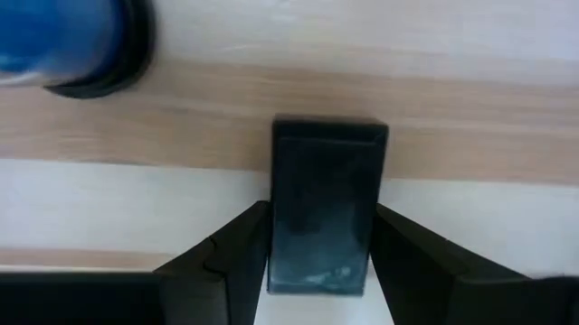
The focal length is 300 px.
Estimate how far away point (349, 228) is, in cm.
9.5
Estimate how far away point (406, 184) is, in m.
0.108
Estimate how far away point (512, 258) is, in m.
0.120
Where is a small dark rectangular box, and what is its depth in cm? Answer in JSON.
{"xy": [328, 152], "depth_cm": 8.8}
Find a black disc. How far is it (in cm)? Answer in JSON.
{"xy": [123, 73], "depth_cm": 8.7}
